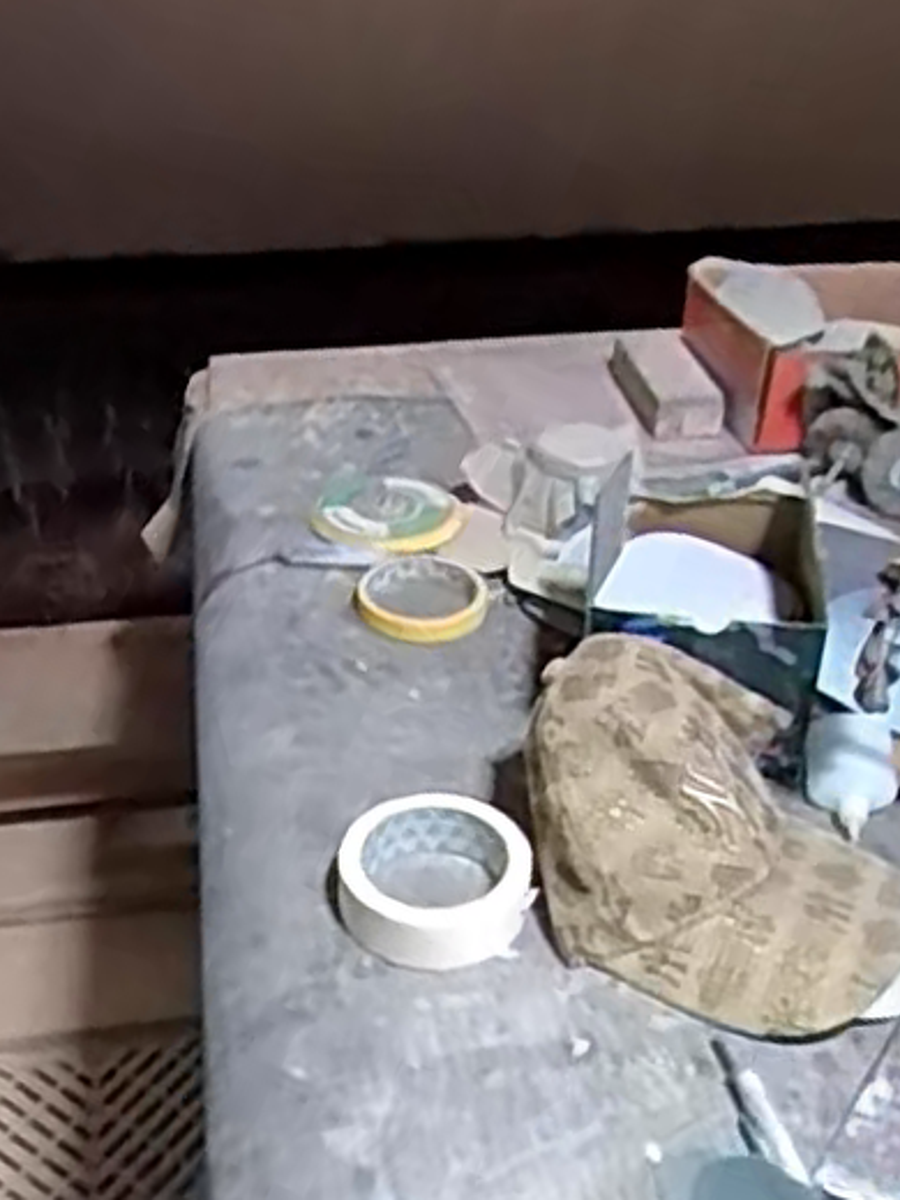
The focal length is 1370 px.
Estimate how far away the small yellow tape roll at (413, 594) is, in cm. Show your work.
Endpoints: (352, 599), (491, 599)
Real size ≈ 9.8 cm
Size in pixels = 491 − 352 = 139 px
Depth = focal length × real size ÷ size in pixels = 1370 × 9.8 ÷ 139 = 96.6 cm
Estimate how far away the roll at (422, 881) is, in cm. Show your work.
Endpoints: (334, 889), (536, 889)
Real size ≈ 10.6 cm
Size in pixels = 536 − 334 = 202 px
Depth = focal length × real size ÷ size in pixels = 1370 × 10.6 ÷ 202 = 71.9 cm
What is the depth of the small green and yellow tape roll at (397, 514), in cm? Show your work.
Endpoints: (311, 514), (465, 514)
Real size ≈ 12.0 cm
Size in pixels = 465 − 311 = 154 px
Depth = focal length × real size ÷ size in pixels = 1370 × 12.0 ÷ 154 = 106.8 cm
